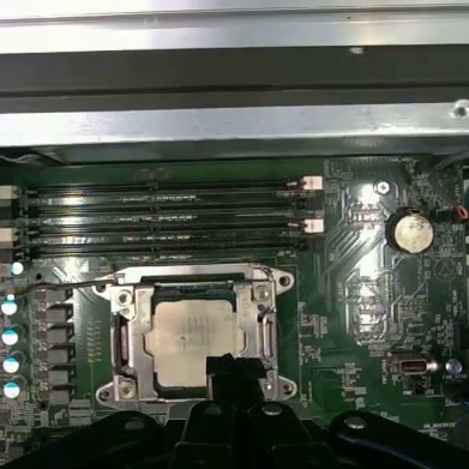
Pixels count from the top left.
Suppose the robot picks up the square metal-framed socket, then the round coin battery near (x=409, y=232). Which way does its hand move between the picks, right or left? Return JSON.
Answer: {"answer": "right"}
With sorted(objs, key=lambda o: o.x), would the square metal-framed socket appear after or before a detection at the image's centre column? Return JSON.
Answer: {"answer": "before"}
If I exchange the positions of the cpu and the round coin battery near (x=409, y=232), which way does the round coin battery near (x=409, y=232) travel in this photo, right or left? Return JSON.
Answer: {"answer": "left"}
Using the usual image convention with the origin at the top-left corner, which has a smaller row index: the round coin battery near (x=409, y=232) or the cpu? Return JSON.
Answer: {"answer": "the round coin battery"}
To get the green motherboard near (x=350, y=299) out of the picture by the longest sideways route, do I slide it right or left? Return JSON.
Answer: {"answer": "left"}
